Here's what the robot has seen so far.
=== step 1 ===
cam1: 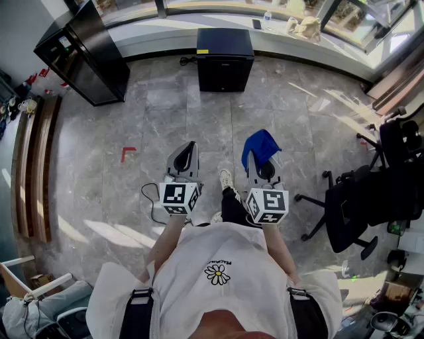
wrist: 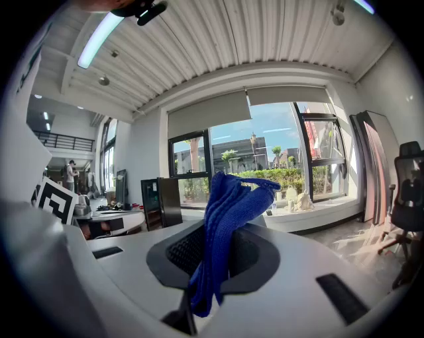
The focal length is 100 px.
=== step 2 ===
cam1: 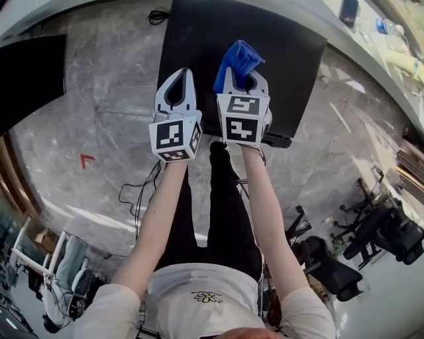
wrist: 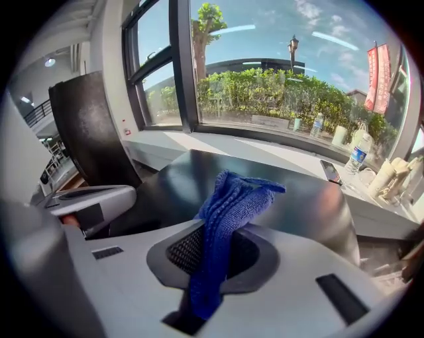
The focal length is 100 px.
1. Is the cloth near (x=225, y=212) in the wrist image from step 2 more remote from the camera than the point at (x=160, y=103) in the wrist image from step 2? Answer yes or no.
no
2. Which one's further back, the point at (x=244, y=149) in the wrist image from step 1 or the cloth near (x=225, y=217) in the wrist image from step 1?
point at (x=244, y=149) in the wrist image from step 1
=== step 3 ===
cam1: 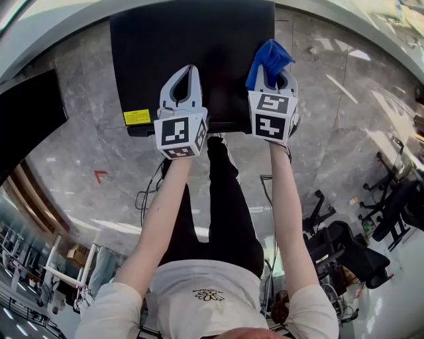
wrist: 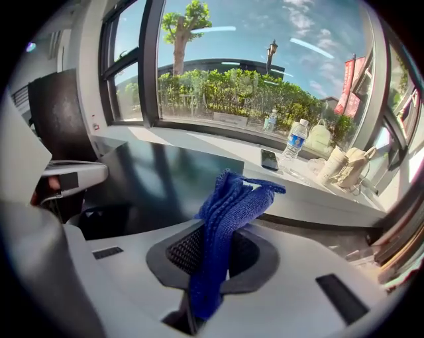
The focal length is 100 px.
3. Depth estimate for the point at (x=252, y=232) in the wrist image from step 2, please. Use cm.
7
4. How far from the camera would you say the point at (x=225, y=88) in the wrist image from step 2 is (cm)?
56
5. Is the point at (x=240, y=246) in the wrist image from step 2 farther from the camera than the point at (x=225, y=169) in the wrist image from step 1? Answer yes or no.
no
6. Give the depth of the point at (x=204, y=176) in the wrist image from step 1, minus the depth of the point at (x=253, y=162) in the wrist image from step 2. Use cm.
161
